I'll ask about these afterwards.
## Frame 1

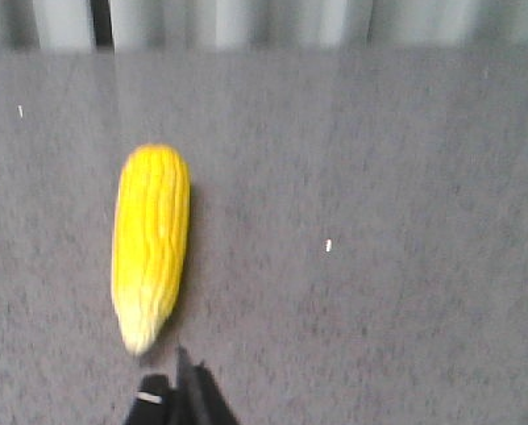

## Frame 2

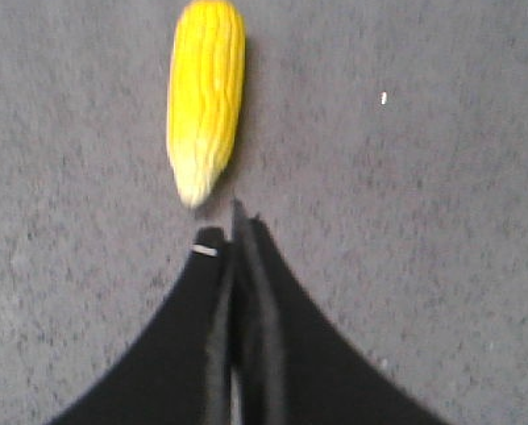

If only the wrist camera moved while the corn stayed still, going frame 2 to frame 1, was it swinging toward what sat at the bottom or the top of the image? the top
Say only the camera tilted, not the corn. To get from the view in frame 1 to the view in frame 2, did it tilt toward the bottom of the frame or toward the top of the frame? toward the bottom of the frame
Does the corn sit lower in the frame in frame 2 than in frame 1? no
